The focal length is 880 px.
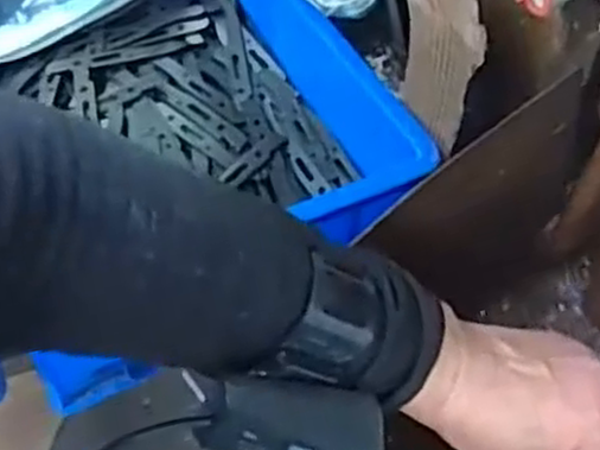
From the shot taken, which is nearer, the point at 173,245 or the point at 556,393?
the point at 173,245

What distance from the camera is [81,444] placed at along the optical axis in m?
1.288

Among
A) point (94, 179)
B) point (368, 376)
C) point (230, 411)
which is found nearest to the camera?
point (94, 179)

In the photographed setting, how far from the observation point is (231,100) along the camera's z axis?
73.1 centimetres

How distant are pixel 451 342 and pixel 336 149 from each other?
0.321 meters

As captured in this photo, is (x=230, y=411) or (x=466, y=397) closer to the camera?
(x=230, y=411)

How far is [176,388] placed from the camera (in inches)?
51.93

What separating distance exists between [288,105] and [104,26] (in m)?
0.187

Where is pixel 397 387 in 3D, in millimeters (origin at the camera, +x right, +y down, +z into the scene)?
(42, 69, 377)

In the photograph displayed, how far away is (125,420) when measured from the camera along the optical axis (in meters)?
1.302

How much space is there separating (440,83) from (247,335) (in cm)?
28.6

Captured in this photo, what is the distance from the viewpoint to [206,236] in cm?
31.9

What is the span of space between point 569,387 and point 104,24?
538 mm

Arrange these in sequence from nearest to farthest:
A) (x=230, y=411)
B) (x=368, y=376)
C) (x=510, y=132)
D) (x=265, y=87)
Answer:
(x=230, y=411)
(x=368, y=376)
(x=510, y=132)
(x=265, y=87)

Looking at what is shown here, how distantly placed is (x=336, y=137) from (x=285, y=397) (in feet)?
1.277

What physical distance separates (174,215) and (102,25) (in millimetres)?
512

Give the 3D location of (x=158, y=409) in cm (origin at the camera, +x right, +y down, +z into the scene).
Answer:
(-21.4, 27.7, 132.8)

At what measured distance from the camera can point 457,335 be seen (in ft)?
1.330

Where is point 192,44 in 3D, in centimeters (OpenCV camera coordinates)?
(-9.3, -15.7, 76.1)

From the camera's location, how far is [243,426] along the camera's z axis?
33.1 cm

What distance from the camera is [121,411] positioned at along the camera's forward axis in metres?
1.313

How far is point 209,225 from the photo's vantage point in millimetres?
322

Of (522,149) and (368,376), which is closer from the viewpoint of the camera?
(368,376)
